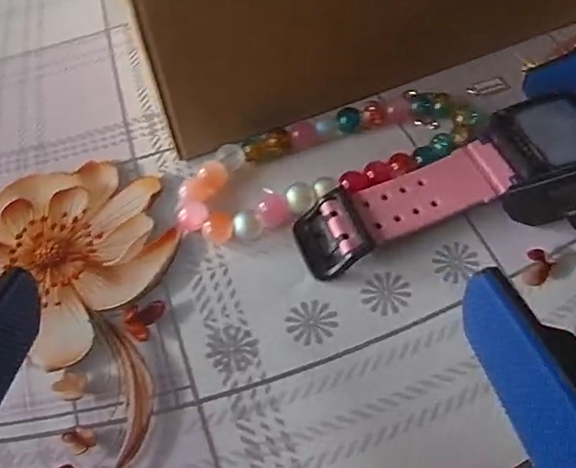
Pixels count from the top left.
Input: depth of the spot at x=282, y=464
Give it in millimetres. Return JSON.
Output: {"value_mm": 133}
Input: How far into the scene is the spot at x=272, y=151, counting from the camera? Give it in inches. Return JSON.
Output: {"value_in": 7.4}
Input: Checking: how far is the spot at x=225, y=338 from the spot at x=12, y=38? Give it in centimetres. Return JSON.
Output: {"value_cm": 20.9}
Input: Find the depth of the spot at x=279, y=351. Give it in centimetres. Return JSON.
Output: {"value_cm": 15.2}
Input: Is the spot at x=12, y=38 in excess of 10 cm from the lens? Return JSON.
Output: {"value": true}
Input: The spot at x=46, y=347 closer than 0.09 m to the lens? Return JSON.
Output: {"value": false}
